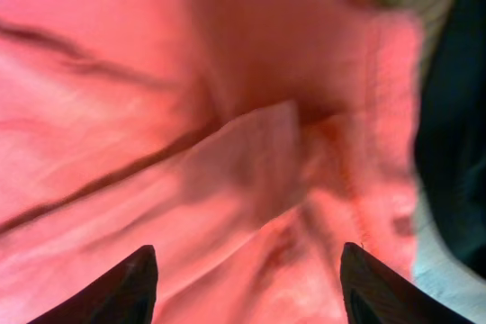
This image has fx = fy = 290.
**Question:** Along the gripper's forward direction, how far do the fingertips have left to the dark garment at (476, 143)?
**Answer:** 3.7 cm.

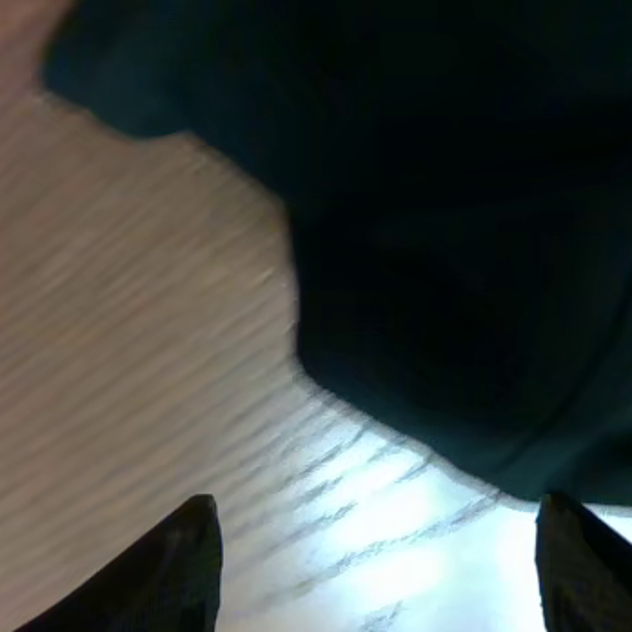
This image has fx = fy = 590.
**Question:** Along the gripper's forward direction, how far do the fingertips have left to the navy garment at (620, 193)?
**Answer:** 5.0 cm.

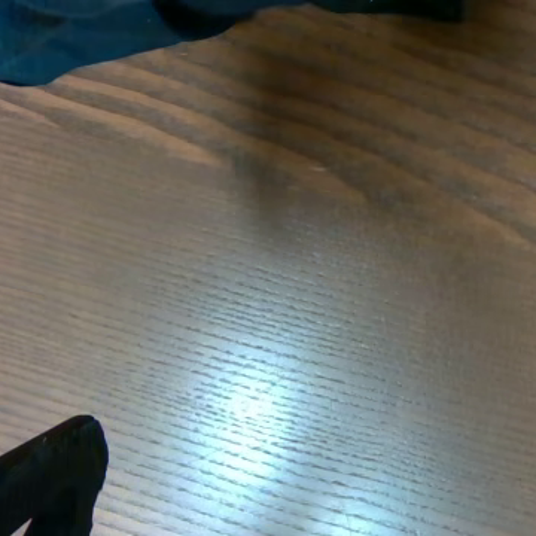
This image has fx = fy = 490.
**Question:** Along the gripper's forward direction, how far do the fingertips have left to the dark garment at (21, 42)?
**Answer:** 4.8 cm.

